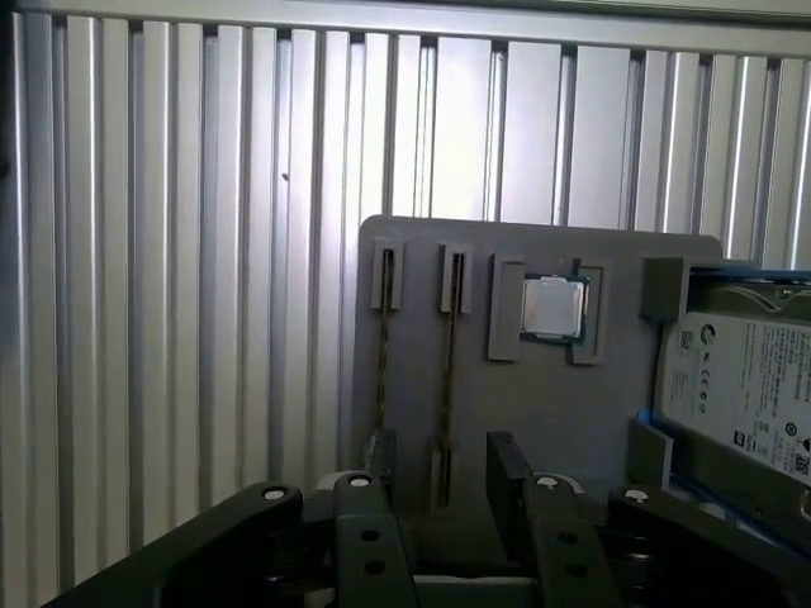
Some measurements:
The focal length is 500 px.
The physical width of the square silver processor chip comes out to 3 cm.
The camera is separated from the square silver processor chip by 27 cm.
